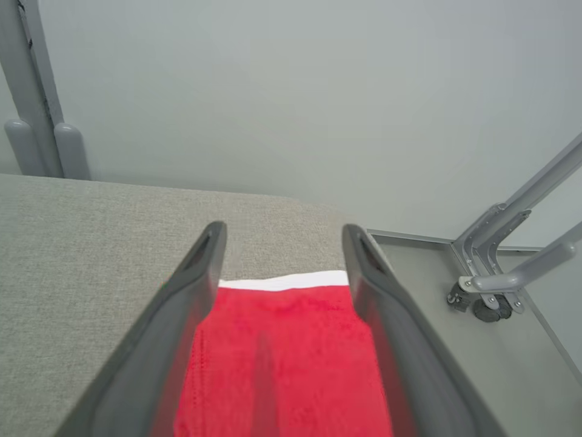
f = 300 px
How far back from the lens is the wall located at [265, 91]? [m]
roughly 0.479 metres
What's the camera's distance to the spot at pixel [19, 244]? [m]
roughly 0.191 metres
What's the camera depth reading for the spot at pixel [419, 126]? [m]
roughly 0.584 metres
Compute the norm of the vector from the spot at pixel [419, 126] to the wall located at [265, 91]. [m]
roughly 0.316 metres
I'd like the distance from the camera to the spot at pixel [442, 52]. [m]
roughly 0.475 metres
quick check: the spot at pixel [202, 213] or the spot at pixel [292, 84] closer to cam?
the spot at pixel [202, 213]
